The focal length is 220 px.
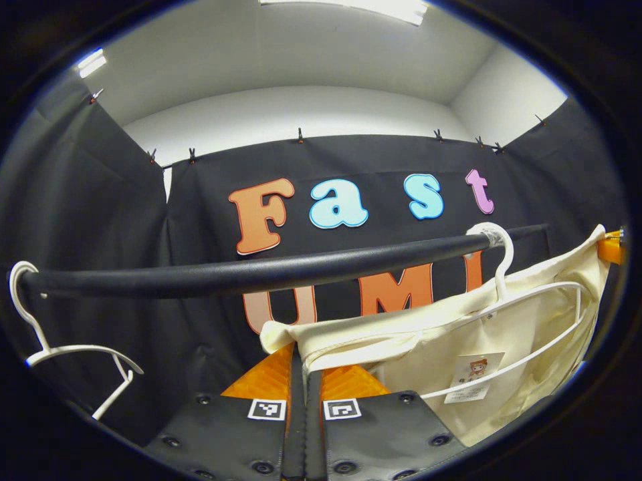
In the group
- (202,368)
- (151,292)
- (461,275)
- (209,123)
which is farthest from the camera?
(209,123)

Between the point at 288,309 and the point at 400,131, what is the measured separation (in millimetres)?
1237

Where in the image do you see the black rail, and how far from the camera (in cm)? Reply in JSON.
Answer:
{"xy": [252, 270], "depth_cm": 10.3}

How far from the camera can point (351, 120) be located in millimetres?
1116

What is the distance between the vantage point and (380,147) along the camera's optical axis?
0.962 meters

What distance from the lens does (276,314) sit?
2.420ft

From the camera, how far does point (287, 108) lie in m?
1.181

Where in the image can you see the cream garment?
[465,347]

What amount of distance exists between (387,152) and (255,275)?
1.060 metres

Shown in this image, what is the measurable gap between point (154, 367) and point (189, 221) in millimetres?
693

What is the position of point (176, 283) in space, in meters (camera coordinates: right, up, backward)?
(-0.072, -0.024, -0.087)

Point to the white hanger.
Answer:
(506, 300)

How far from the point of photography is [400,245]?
142mm

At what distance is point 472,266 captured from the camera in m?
0.820

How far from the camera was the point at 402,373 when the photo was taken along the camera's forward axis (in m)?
0.147

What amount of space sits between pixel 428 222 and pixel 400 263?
82.8 cm

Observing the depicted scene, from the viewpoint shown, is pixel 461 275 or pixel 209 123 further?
pixel 209 123

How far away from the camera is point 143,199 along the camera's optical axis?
62.5 centimetres

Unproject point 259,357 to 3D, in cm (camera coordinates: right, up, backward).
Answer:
(-24.6, -55.1, -73.2)

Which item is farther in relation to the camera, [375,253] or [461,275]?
[461,275]
